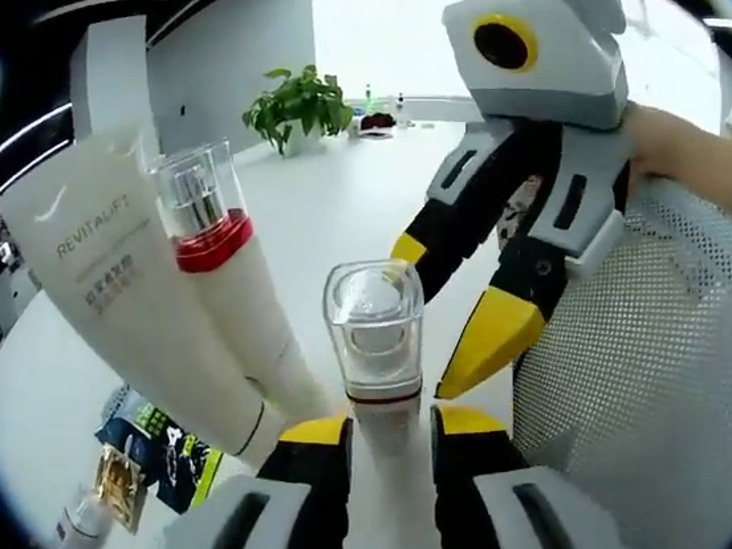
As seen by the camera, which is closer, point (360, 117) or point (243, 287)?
point (243, 287)

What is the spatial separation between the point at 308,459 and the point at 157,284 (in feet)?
0.255

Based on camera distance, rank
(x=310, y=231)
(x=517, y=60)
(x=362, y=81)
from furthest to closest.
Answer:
(x=362, y=81) > (x=310, y=231) > (x=517, y=60)

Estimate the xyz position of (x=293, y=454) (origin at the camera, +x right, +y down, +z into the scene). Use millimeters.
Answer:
(-23, 54, 71)

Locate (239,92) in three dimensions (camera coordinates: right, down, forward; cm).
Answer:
(-127.7, -177.5, 211.8)

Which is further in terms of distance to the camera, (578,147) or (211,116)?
(211,116)

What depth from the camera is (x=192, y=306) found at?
99 millimetres

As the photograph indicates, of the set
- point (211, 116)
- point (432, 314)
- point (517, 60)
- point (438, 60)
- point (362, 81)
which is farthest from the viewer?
point (211, 116)

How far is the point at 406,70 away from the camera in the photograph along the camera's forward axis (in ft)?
5.967

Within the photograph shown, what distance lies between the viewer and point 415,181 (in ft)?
1.731

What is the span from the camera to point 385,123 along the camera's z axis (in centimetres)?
130.6

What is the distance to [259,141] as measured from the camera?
240.0 cm

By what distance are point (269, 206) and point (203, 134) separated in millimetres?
2919

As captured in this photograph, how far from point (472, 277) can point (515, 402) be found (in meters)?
0.136

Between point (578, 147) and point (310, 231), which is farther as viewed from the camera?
point (310, 231)

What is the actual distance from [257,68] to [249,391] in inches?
112.94

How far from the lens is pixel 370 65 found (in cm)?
185.2

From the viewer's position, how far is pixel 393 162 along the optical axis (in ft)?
2.183

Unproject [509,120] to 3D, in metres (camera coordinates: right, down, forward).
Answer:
(0.069, -0.077, 0.109)

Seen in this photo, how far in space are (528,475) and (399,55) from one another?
2.495 meters

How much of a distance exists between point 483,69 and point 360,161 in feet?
2.150

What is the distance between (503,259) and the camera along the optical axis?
91mm

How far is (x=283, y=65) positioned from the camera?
1923 millimetres
